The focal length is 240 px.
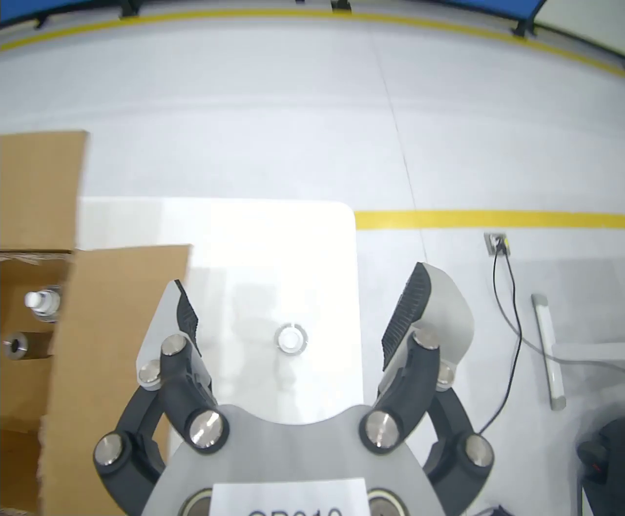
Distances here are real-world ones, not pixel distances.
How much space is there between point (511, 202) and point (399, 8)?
1.78m

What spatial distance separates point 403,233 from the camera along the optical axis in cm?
106.0

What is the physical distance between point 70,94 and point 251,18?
1295 mm

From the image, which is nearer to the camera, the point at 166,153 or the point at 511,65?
the point at 166,153

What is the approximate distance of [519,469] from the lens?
0.78 metres

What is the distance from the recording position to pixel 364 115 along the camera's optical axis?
1303mm

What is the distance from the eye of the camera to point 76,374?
0.17 meters

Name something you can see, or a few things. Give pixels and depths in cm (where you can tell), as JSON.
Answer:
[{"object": "cable", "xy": [500, 244]}, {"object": "cylinder", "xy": [19, 345]}, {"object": "small round white fitting", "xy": [291, 338], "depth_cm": 34.5}]

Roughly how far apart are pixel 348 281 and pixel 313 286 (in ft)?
0.18

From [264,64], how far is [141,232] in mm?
1567

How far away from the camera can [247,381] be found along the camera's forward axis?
1.073 feet

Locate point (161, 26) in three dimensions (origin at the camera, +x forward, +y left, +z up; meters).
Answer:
(1.528, 0.997, 1.654)

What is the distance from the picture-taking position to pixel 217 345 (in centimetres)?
33.8

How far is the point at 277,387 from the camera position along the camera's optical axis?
0.33 m

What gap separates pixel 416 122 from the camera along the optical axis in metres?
1.30

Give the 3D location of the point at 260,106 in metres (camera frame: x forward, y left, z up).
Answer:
(1.293, 0.239, 0.845)

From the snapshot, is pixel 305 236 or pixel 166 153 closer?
pixel 305 236

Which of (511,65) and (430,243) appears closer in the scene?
(430,243)
